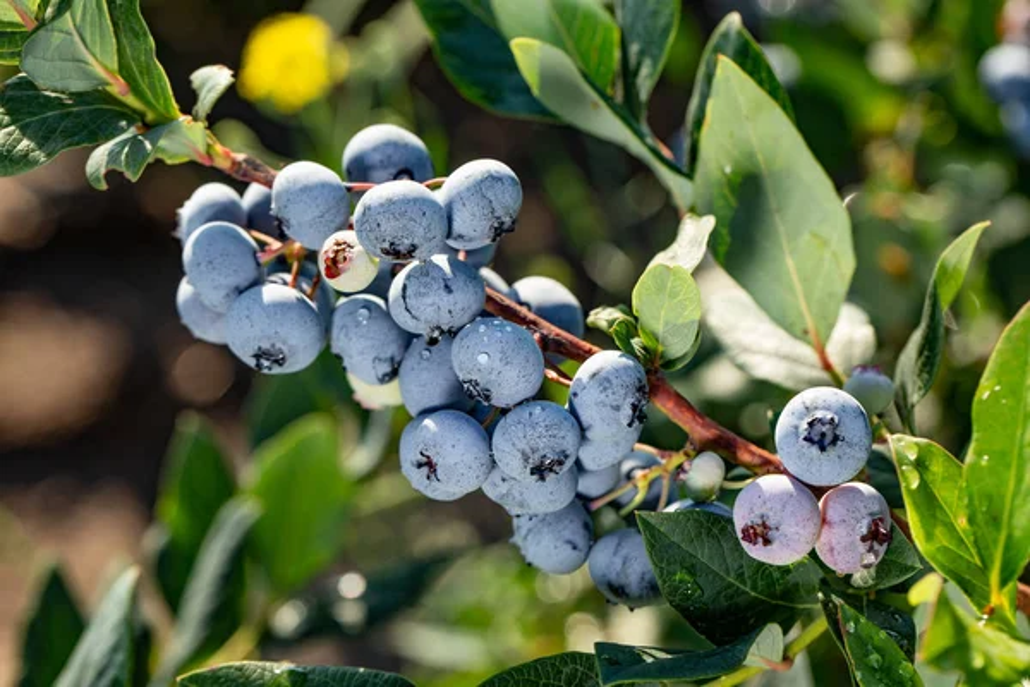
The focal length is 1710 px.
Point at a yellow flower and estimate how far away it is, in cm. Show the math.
Position in the image: (290, 62)
Opposite edges: (239, 85), (340, 43)
Apparent size = √((340 − 239)² + (85 − 43)²) = 109 px
Physical size ≈ 3.4 cm
Depth = focal length × physical size / apparent size = 1710 × 3.4 / 109 = 53.3 cm
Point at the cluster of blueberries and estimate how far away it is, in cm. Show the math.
Position in the image: (491, 363)
Opposite edges: (193, 198), (872, 564)
Apparent size = √((872 − 193)² + (564 − 198)²) = 771 px
Physical size ≈ 11.3 cm
Depth = focal length × physical size / apparent size = 1710 × 11.3 / 771 = 25.1 cm
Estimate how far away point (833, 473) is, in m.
0.245
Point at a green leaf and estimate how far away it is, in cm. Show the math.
Position in the image: (1001, 457)
Opposite edges: (994, 605), (1025, 306)
Apparent size = √((1025 − 994)² + (605 − 306)²) = 301 px
Physical size ≈ 4.3 cm
Depth = focal length × physical size / apparent size = 1710 × 4.3 / 301 = 24.4 cm
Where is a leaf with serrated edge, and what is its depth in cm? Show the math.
Position in the image: (773, 208)
Opposite edges: (718, 60), (824, 342)
Apparent size = √((824 − 718)² + (342 − 60)²) = 301 px
Physical size ≈ 5.1 cm
Depth = focal length × physical size / apparent size = 1710 × 5.1 / 301 = 29.0 cm
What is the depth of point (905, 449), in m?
0.246
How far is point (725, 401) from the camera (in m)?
0.409
